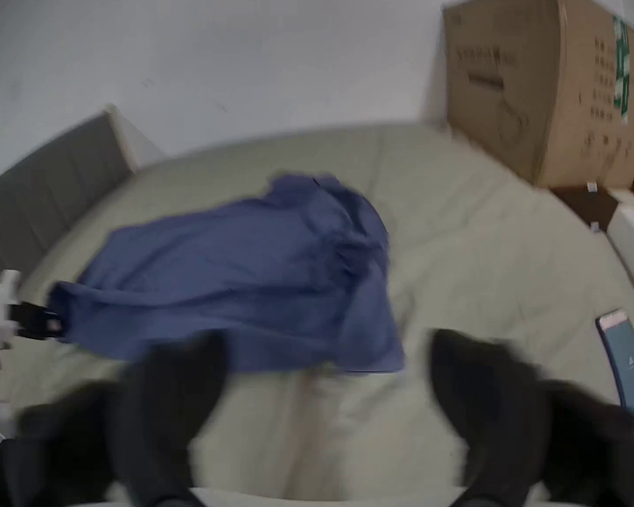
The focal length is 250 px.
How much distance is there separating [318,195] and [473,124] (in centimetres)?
62.6

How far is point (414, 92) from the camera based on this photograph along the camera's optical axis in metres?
0.780

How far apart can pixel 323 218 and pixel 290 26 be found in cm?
79.3

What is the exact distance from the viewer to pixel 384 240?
0.344 meters

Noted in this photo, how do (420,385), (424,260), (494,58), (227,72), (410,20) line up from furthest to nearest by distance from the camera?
(227,72)
(410,20)
(494,58)
(424,260)
(420,385)

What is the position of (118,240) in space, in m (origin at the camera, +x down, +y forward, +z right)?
(-0.018, 0.488, -0.489)

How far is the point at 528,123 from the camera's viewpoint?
37.3 centimetres

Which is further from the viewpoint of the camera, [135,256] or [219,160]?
[219,160]

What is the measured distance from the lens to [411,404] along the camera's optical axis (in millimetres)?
197

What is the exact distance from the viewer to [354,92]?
31.58 inches

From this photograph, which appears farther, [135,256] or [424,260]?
[135,256]

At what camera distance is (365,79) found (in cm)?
76.4

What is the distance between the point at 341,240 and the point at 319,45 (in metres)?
0.799

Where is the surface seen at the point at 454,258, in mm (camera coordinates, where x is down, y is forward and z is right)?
(11, 314, 191)

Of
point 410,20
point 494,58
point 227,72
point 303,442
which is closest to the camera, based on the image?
point 303,442

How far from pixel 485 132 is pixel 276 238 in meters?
0.682

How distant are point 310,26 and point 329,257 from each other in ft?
2.806

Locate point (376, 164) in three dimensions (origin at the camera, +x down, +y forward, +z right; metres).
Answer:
(-0.213, 0.563, 0.144)

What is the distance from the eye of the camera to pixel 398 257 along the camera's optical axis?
33.5 cm

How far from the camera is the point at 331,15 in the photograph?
60.0 centimetres

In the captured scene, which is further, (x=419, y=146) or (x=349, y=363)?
(x=419, y=146)

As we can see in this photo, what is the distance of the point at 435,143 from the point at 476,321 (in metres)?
0.584

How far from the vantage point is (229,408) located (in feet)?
0.712
